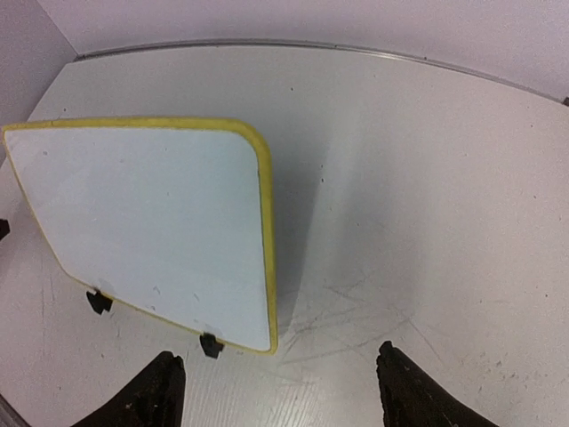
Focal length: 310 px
distance the surface at (377,399) to the surface at (55,285) (millimeters) = 442
the surface at (377,399) camera depth (millimeters) = 250
the surface at (55,285) camera distance (millimeters) = 358
3D dist the surface at (460,258) to the surface at (510,163) (millimeters) = 159
the surface at (348,166)/the surface at (70,76) closer to camera = surface at (348,166)
depth reading for the surface at (460,258) (millimeters) = 288
